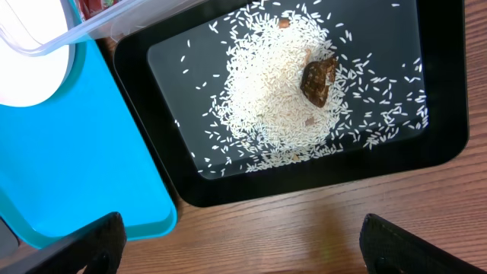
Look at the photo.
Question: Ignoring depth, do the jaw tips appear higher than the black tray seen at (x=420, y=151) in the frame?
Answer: No

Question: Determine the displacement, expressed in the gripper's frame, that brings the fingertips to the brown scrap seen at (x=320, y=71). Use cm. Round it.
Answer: right by 7; up by 3; forward by 14

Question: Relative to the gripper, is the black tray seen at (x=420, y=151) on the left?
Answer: No

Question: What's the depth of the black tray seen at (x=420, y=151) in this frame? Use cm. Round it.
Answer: 23

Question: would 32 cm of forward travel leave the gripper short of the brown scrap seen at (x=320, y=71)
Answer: No

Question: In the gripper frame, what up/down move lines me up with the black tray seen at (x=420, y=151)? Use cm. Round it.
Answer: down by 4

